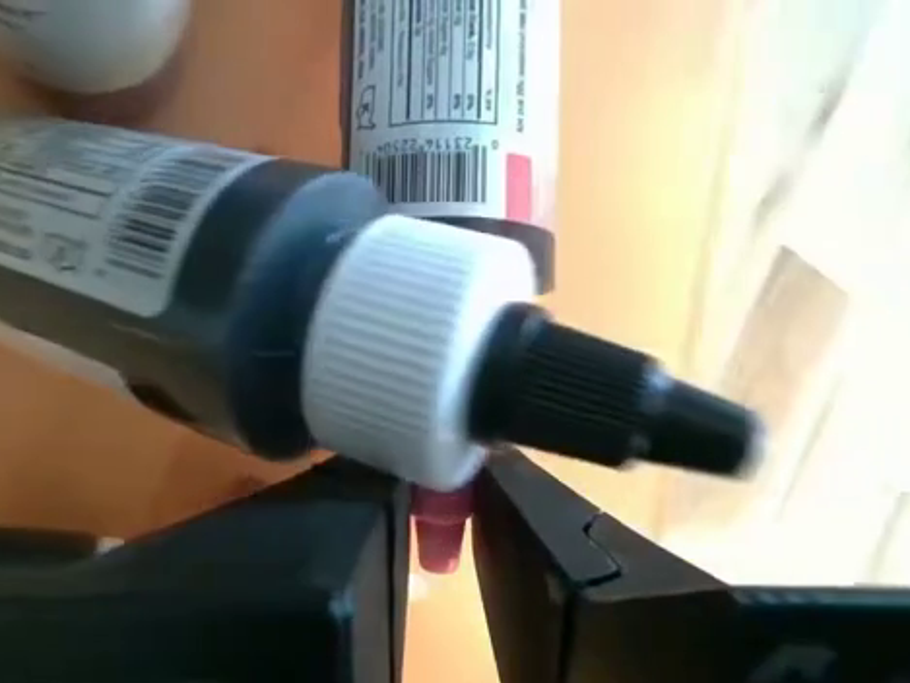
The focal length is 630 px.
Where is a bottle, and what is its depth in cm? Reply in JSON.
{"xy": [202, 270], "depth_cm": 7.0}
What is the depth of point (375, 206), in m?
0.080
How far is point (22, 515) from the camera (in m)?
0.124
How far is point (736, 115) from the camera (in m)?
0.176
